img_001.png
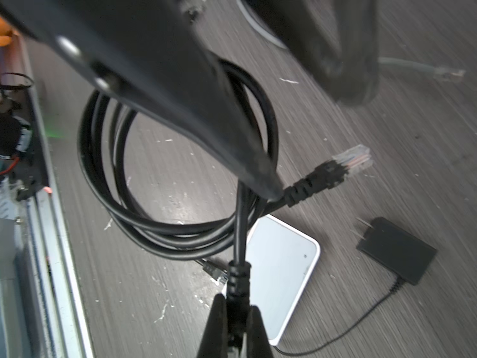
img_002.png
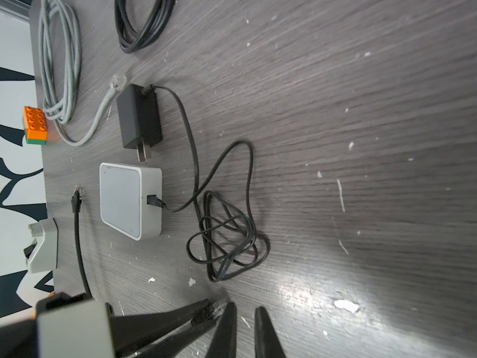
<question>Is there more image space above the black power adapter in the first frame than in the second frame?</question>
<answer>Yes</answer>
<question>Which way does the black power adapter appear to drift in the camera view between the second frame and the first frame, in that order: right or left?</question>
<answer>Right</answer>
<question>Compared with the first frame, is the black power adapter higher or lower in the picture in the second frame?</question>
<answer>Higher</answer>
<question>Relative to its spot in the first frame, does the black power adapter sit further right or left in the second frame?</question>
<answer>Left</answer>
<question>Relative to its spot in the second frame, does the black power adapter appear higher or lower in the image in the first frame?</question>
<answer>Lower</answer>
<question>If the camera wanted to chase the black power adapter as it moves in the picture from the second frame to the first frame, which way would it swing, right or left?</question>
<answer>Right</answer>
